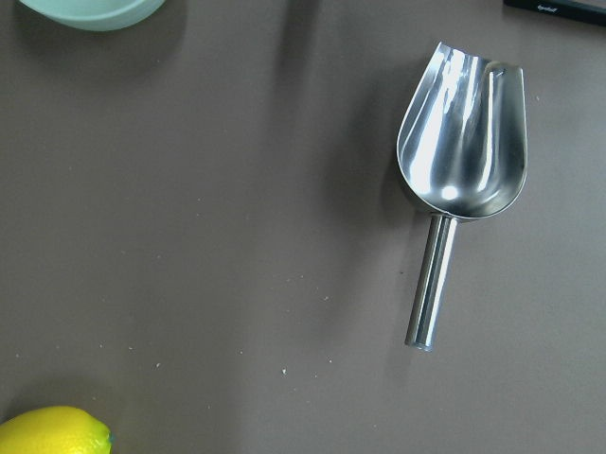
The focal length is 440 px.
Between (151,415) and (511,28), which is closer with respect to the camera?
(151,415)

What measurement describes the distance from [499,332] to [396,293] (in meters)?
0.089

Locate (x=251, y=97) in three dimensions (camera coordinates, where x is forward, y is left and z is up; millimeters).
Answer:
(349, 42, 102)

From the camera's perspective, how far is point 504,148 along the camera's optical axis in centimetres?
32.7

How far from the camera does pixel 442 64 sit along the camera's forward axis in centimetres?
33.7

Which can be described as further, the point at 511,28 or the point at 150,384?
the point at 511,28

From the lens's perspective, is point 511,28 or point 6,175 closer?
point 6,175

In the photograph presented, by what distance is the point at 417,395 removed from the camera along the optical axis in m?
0.346

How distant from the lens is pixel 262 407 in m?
0.340

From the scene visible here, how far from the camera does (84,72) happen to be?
0.343 metres

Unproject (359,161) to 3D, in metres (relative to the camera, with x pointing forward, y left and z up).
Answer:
(0.352, -0.044, 0.052)

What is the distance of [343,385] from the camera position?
1.128 ft

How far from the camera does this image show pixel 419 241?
0.351 m

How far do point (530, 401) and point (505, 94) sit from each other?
0.803 feet

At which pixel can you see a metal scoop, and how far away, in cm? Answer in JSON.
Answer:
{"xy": [460, 161], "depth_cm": 33.3}

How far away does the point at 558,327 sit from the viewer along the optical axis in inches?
13.94

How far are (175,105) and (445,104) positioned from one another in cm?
21.1

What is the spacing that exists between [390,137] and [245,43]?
0.456 feet
